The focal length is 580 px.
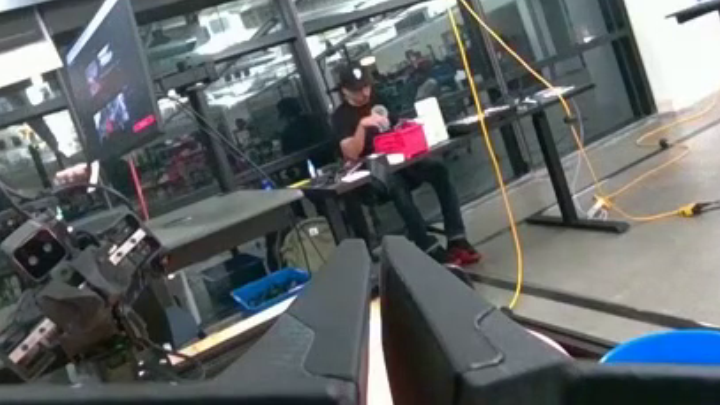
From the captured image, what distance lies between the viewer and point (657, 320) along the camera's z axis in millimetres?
2250

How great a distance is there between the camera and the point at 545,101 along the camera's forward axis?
2830 millimetres

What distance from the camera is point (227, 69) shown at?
11.038 ft

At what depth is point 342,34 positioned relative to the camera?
11.884 feet

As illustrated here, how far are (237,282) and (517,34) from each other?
8.870 ft

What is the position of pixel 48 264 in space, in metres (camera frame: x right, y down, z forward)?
(-0.321, 0.064, 0.568)

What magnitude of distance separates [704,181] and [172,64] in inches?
123.17

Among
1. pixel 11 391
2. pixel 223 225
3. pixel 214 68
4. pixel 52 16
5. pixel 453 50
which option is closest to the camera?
pixel 11 391

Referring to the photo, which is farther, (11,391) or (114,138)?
(114,138)

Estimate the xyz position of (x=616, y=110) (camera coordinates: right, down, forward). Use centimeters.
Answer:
(205.4, -75.0, 474.1)

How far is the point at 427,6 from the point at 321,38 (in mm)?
820

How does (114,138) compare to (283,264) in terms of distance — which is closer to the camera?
(114,138)

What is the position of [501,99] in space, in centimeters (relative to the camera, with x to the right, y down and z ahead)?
(78.5, -58.0, 325.5)

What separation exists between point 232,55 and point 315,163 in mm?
835

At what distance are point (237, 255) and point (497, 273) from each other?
145.0 centimetres

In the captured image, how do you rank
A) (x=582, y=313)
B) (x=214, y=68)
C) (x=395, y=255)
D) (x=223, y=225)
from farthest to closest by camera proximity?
(x=214, y=68), (x=582, y=313), (x=223, y=225), (x=395, y=255)

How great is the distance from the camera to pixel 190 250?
1098 mm

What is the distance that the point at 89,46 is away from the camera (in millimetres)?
1238

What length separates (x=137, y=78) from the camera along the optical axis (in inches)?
42.51

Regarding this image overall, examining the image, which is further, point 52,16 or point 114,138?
point 52,16

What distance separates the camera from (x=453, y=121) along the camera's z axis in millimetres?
2984

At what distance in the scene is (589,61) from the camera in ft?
15.048
